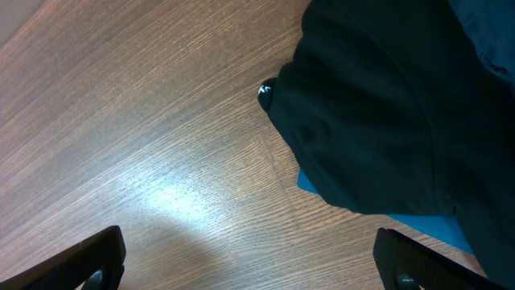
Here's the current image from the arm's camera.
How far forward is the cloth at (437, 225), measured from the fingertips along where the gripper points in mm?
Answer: about 81 millimeters
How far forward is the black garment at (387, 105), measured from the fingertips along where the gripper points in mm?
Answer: about 113 millimeters
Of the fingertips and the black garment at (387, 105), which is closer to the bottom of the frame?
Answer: the fingertips
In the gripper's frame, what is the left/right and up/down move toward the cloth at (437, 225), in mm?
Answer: right by 137 millimeters, down by 65 millimeters
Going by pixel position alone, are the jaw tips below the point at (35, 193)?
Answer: yes
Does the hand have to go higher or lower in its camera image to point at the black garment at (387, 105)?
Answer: up
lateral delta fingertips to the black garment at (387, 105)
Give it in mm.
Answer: right by 96 millimeters
